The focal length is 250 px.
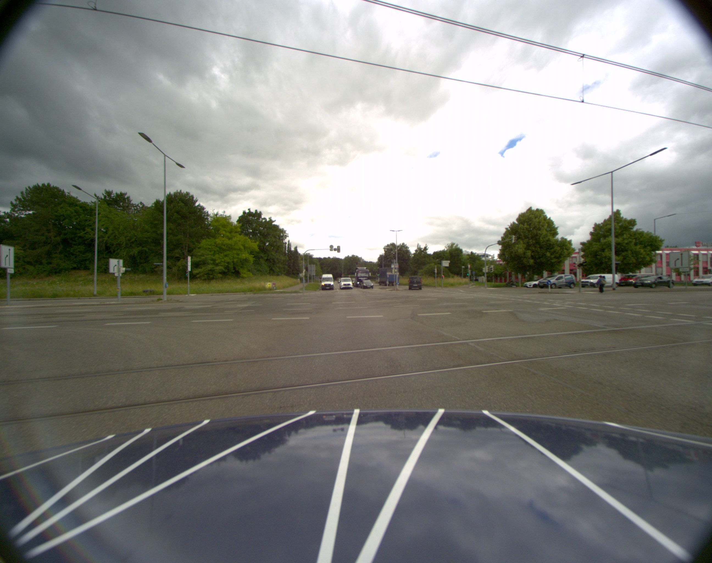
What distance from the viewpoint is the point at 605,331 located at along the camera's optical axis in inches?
361

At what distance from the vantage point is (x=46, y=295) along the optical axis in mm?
27478

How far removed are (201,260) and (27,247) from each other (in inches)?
911

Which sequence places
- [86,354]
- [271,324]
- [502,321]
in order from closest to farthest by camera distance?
[86,354] < [271,324] < [502,321]

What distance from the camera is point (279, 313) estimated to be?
503 inches

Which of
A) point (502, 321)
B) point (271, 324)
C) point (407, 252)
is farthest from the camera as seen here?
point (407, 252)

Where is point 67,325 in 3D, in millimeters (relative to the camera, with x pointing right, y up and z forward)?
(-12077, -1717, 10407)

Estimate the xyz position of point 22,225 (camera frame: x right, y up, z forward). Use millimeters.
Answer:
(-45111, 7866, 33630)

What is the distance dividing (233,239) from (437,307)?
41.9m

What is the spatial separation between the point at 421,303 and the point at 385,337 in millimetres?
14539

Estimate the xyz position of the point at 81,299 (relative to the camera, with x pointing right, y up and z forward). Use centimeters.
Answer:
(-2930, -161, 2655)

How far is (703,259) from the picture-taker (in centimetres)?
5517

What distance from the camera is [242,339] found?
732 cm

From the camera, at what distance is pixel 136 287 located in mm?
31224

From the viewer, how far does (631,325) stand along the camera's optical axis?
1030cm

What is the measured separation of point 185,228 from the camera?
40285 millimetres

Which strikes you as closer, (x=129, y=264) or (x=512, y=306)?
(x=512, y=306)

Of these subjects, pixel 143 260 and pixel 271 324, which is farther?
pixel 143 260

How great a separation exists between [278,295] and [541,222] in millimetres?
41179

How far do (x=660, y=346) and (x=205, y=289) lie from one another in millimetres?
37949

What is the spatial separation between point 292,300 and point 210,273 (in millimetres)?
26451

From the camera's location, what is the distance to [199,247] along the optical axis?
42805 mm

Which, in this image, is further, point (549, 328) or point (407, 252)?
point (407, 252)
